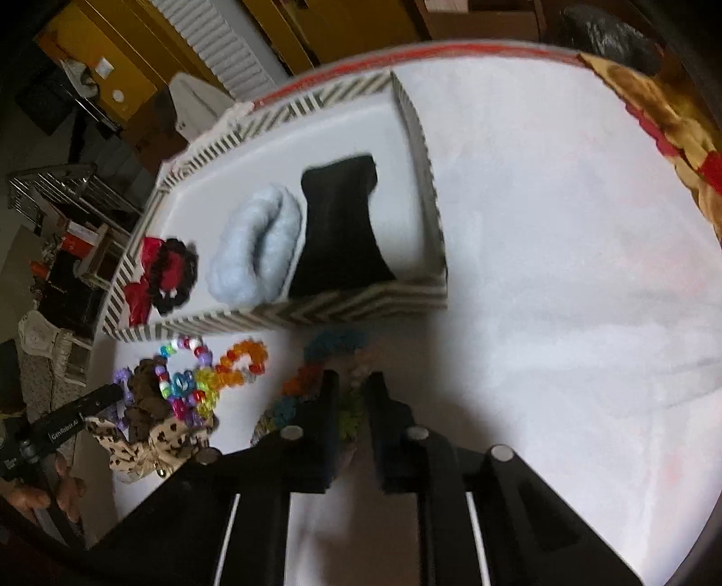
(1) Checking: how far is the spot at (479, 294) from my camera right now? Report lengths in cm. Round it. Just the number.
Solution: 13
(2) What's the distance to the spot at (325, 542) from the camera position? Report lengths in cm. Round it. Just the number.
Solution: 10
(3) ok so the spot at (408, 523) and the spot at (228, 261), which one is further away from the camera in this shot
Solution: spot at (228, 261)
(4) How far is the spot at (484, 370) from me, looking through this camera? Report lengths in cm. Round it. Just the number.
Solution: 11
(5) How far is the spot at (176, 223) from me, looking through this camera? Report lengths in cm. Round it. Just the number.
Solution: 28
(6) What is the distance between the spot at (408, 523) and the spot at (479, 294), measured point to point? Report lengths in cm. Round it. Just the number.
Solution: 12
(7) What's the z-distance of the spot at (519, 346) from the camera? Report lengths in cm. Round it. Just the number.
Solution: 11
